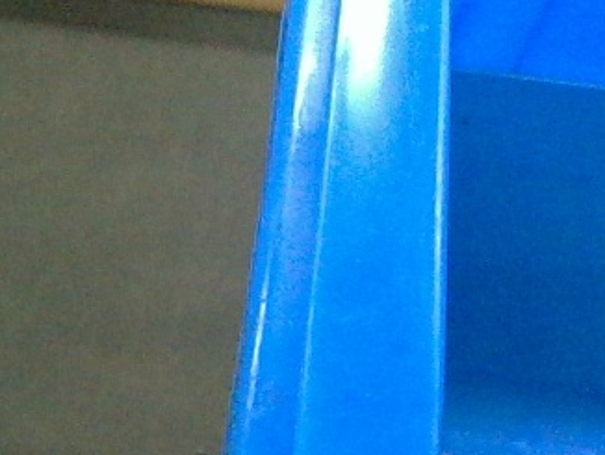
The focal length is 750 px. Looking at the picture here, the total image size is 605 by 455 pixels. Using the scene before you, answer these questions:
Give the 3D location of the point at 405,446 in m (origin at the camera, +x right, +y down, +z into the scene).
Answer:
(0.010, 0.021, 0.072)

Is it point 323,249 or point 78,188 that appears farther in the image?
point 78,188

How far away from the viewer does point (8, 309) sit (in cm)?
51.2

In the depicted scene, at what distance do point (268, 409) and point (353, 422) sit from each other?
0.015 meters

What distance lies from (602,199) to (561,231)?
0.055 feet

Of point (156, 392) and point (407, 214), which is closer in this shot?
point (407, 214)

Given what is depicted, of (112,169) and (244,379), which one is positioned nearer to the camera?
(244,379)

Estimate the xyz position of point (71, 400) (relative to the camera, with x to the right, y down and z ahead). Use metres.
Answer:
(-0.144, 0.108, 0.452)

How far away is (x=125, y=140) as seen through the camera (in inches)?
28.19

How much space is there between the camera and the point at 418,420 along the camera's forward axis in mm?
73

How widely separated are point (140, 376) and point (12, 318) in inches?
4.17

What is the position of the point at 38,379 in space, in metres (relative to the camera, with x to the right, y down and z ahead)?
(-0.169, 0.097, 0.462)

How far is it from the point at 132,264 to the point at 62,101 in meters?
0.274

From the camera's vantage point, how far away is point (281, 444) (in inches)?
3.22

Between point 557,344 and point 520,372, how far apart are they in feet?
0.060

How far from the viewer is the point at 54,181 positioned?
0.651m

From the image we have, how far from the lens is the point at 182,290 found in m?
0.552

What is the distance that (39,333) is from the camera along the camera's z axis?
1.629 ft

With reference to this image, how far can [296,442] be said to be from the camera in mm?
73

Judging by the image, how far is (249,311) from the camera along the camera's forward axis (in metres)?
0.091

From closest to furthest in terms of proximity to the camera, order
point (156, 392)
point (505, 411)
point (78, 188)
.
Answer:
point (505, 411) → point (156, 392) → point (78, 188)

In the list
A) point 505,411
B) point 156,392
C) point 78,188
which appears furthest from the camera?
point 78,188

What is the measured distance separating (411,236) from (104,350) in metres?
0.438
